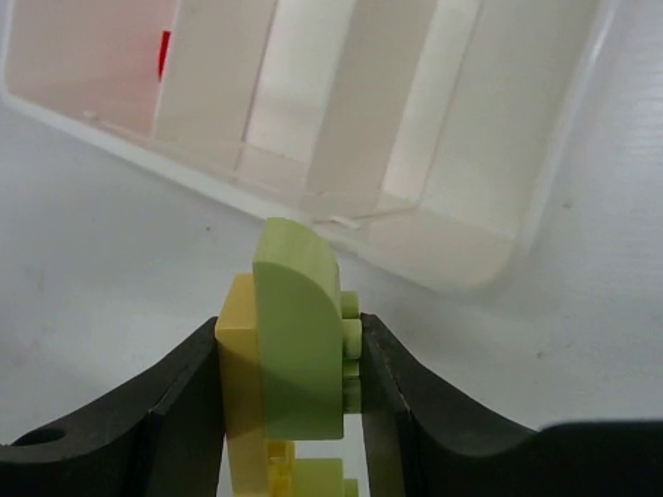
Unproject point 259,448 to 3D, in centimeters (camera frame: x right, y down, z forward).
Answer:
(-1.7, 4.8, 13.3)

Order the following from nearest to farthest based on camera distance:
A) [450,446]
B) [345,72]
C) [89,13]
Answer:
[450,446], [345,72], [89,13]

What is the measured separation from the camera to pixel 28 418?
446mm

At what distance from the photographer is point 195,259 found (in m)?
0.335

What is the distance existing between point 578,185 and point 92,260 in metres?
0.315

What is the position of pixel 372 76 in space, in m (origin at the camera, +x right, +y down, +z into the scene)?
(0.016, -0.067, 0.220)

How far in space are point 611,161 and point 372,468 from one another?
16.5cm

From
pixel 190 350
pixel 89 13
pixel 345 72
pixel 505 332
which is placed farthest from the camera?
pixel 89 13

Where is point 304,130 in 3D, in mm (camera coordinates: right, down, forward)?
(-14, -60, 285)

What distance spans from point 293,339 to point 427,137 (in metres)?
0.154

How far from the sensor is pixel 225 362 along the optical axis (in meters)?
0.125

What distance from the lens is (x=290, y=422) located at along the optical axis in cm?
13.1

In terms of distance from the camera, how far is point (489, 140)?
23.8 cm

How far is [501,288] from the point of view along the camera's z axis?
241mm

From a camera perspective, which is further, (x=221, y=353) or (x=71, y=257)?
(x=71, y=257)

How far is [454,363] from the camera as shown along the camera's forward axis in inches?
9.99

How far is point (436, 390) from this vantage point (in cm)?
9.3

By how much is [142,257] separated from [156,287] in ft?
0.075

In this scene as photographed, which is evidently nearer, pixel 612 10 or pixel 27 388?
pixel 612 10

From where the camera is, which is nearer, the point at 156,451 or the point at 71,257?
the point at 156,451

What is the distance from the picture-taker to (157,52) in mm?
326

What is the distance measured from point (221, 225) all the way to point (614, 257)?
0.203m

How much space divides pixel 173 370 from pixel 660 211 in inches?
7.42
